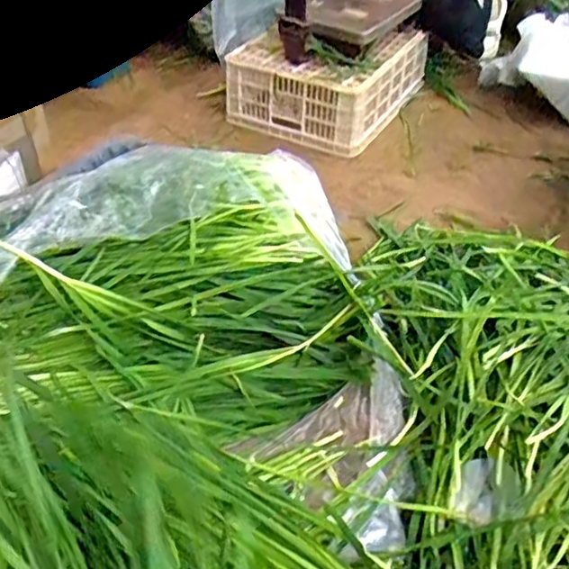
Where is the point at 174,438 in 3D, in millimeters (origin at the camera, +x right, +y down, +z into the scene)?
(-131, 182, 715)

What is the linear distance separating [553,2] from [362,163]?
1032 millimetres

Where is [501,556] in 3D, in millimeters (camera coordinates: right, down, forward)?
(226, 284, 627)

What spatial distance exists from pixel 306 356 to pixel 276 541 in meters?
0.26

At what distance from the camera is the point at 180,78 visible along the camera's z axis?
1.94 metres

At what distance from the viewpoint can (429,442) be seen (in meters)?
0.74

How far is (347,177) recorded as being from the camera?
154.0cm

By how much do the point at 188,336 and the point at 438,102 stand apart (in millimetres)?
1317

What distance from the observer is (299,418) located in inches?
30.76

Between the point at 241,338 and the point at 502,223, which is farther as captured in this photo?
the point at 502,223

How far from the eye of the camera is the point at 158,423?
0.72m

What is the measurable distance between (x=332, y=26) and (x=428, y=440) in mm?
1262

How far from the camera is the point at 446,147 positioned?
174.0cm

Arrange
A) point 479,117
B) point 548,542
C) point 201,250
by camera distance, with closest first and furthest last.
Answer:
point 548,542, point 201,250, point 479,117

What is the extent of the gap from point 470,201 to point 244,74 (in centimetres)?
66.4

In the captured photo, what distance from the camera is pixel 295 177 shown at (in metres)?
0.94

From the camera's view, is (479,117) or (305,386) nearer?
(305,386)

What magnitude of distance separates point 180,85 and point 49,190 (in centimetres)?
124.1

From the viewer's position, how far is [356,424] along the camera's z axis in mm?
786

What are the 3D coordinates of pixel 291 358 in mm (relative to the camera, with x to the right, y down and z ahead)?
(9, 100, 807)

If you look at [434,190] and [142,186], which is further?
[434,190]

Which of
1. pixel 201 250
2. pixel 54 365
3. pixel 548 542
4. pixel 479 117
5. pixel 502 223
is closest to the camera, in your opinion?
pixel 548 542

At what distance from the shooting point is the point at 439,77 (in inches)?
75.67
